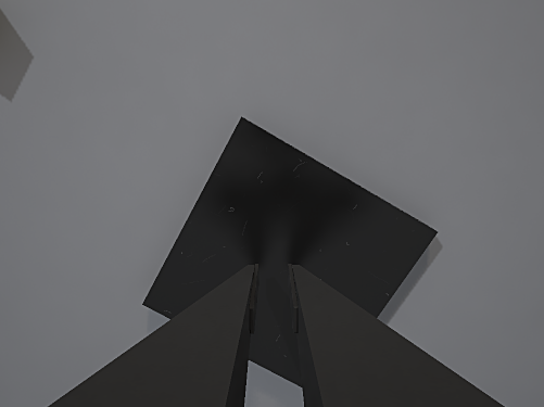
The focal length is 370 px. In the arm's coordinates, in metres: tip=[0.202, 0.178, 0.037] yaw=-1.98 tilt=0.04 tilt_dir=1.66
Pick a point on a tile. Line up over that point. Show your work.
Tile: pixel (281, 227)
Spot straight below the gripper: (274, 266)
Error right in the picture ≈ 0.002 m
Error up in the picture ≈ 0.015 m
Picture right, in the arm's axes = (cos(yaw), sin(yaw)) = (cos(-1.98), sin(-1.98)) = (-0.398, -0.917)
Picture up, in the arm's axes = (-sin(yaw), cos(yaw)) = (0.917, -0.398)
Move = error right * picture right + error up * picture up = 0.002 * (-0.398, -0.917) + 0.015 * (0.917, -0.398) = (0.013, -0.008) m
New position = tip + move = (0.202, 0.178) + (0.013, -0.008) = (0.215, 0.170) m
Distance to move = sqrt(0.013^2 + (-0.008)^2) = 0.015 m
Lined up already (within 0.02 m)? 0.015 < 0.02, so yes
